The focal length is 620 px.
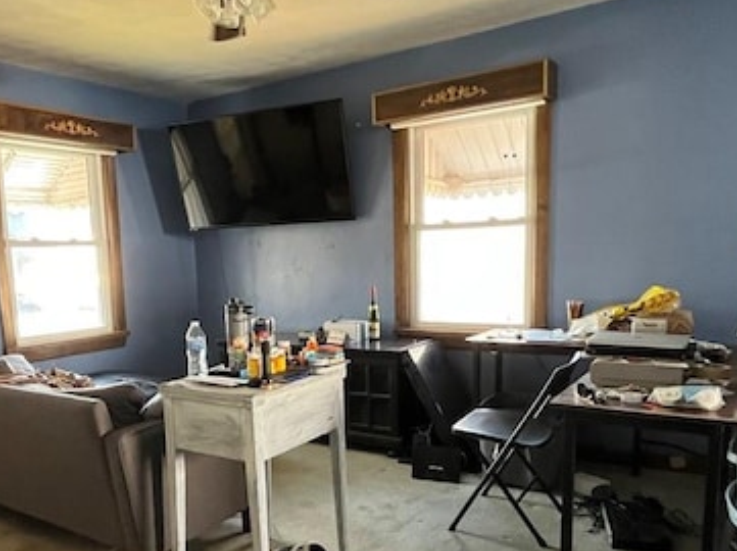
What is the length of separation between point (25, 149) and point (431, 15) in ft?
9.04

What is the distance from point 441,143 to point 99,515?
313 cm

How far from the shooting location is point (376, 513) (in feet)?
9.65

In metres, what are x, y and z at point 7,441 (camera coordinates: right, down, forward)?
(-1.57, 0.72, 2.46)

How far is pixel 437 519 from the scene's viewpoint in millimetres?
2883

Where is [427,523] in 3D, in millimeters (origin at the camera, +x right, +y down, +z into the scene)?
(269, 1171, 2837)

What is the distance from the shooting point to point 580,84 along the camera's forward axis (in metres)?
3.78

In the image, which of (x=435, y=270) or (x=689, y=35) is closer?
(x=689, y=35)

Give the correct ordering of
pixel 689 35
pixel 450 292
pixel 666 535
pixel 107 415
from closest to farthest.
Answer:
pixel 107 415, pixel 666 535, pixel 689 35, pixel 450 292

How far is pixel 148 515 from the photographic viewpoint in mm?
2167

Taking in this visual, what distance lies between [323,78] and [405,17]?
108 cm

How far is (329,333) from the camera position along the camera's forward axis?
382cm

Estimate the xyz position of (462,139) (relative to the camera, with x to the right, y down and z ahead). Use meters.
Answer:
(0.58, -0.86, 4.23)

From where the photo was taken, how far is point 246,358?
214 centimetres

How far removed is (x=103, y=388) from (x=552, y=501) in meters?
2.12

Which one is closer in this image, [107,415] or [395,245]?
[107,415]

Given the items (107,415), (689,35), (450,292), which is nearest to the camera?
(107,415)

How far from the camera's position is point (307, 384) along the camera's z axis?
2.20 metres

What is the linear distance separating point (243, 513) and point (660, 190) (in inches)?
109

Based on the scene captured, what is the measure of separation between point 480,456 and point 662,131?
1992 mm

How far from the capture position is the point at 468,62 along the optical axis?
4075 mm

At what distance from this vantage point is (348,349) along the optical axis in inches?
155

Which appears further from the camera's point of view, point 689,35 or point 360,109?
point 360,109
